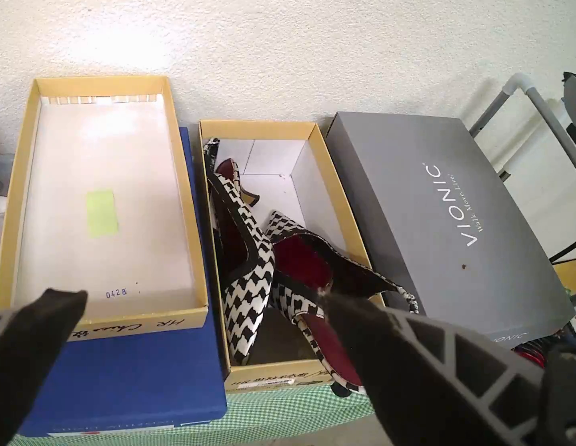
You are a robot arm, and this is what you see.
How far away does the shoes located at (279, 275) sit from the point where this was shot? 36.0 centimeters
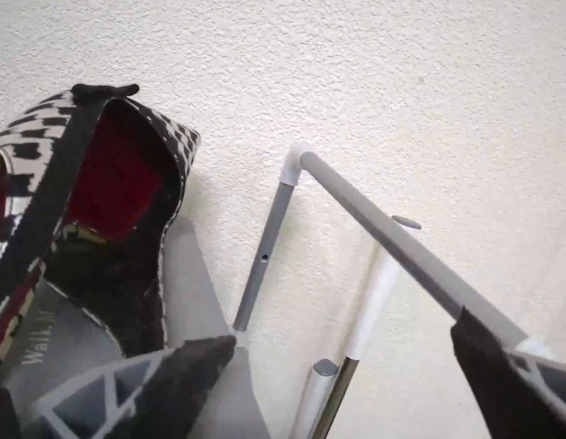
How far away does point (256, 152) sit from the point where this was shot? 35.2 centimeters
